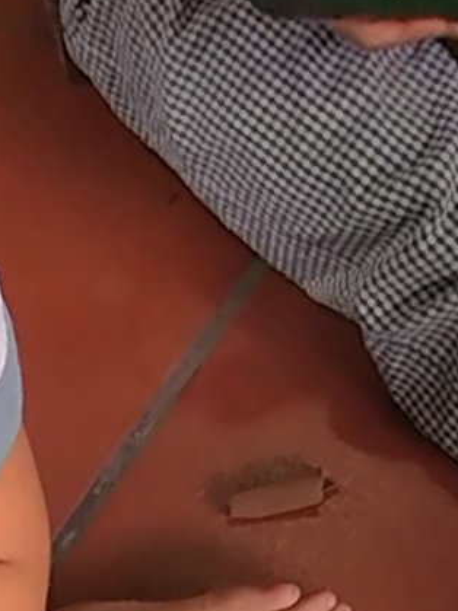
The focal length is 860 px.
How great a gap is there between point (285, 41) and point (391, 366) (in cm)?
22.8

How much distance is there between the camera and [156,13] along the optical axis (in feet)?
2.004

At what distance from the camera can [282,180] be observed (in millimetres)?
609

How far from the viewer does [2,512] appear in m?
0.273

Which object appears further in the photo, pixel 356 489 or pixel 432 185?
pixel 356 489

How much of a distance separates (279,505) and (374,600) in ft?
0.297

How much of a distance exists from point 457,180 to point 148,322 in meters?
0.265

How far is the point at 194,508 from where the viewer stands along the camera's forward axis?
61.4cm

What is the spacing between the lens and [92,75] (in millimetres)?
716

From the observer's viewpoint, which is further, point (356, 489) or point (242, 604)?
point (356, 489)

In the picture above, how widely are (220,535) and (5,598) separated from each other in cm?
35.3

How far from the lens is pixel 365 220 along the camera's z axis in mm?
581

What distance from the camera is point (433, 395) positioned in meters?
0.595

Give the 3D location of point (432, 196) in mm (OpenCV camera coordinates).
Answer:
(125, -66, 551)

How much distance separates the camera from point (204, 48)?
0.609 metres

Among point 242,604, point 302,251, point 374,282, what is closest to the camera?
point 242,604

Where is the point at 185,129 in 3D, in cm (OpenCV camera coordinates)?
(-3.1, -12.6, 64.1)

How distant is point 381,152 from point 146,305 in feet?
0.756

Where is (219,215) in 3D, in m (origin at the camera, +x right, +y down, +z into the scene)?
(-0.008, -0.069, 0.682)

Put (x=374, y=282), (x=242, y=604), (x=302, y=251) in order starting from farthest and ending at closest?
1. (x=302, y=251)
2. (x=374, y=282)
3. (x=242, y=604)

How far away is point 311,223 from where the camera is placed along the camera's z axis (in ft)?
2.019

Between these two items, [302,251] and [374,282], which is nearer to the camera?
[374,282]

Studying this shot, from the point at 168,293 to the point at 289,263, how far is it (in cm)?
10.4
